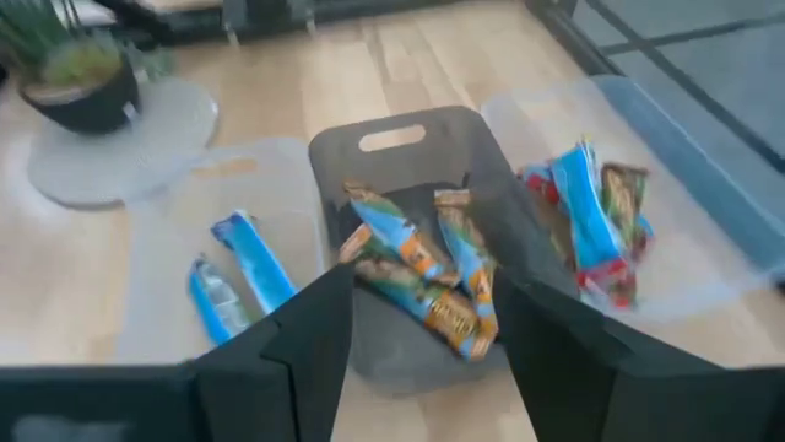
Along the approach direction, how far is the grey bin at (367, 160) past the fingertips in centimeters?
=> 24.2
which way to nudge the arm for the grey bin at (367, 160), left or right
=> left
